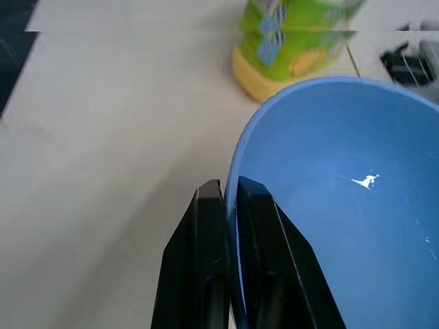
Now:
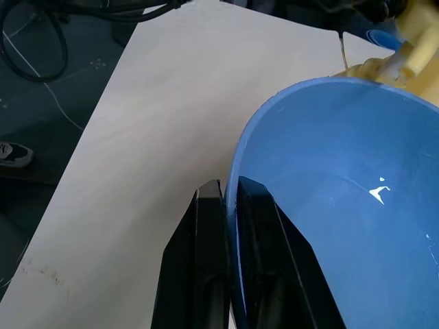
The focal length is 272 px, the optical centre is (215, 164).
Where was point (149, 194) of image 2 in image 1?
[121, 59]
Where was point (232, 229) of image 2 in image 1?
on the gripper
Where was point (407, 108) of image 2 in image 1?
moved
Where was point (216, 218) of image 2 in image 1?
on the gripper
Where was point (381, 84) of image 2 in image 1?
moved
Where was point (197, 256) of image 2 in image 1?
on the gripper
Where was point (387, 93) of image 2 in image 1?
moved
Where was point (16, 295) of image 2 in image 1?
out of view
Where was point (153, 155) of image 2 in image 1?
[119, 25]
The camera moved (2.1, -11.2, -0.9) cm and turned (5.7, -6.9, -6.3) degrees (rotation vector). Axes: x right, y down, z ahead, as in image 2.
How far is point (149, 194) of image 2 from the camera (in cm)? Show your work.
Same point in image 1: (121, 59)
Lens distortion: small
With the camera's turn undone = (121, 59) rotated by (-5.7, 6.9, 6.3) degrees = (169, 84)
Shift in y = 84 − 194 = -110 px
Pixels from centre = 84 − 164 = -80 px
Depth = (focal length × move down − pixels from centre × move ahead) / shift = (272 × (-11.2) − (-80) × (-0.9)) / (-110) = (-3046.4 − 72) / (-110) = -3118.4 / (-110) = 28.3 cm
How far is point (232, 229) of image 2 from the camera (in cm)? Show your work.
Same point in image 1: it moves with the camera, so can't triangulate
Estimated depth ≈ 7.9 cm
